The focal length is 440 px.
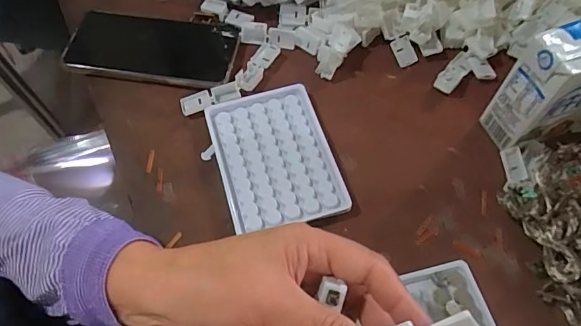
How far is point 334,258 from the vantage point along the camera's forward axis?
251 millimetres

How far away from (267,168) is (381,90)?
14.1 cm

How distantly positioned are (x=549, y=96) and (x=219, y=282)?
270 mm

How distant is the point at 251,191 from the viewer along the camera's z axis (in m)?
0.366

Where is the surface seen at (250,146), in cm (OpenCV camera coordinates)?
(-3.5, -1.5, 38.6)

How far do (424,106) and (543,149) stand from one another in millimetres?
106

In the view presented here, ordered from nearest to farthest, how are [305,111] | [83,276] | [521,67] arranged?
[83,276]
[521,67]
[305,111]

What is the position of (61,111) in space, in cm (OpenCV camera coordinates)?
(-78.3, -17.7, 148.5)

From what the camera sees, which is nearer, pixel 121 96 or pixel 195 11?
pixel 121 96

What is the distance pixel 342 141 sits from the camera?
1.314 feet

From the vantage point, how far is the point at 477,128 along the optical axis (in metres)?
0.409

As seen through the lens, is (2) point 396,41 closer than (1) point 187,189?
No

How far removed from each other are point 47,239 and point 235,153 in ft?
0.539

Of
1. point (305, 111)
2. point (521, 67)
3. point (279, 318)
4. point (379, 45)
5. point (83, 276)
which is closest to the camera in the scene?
point (279, 318)

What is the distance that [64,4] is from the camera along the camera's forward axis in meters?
0.507

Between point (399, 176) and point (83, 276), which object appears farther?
point (399, 176)

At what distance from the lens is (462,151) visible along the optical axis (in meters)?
0.397

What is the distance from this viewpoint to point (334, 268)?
25.2cm

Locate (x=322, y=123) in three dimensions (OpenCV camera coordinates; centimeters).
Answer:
(3.0, -3.7, 41.3)

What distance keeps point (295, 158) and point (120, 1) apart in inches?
11.24

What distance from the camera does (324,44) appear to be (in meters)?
0.433

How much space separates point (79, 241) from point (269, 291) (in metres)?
0.119

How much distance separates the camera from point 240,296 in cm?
22.8
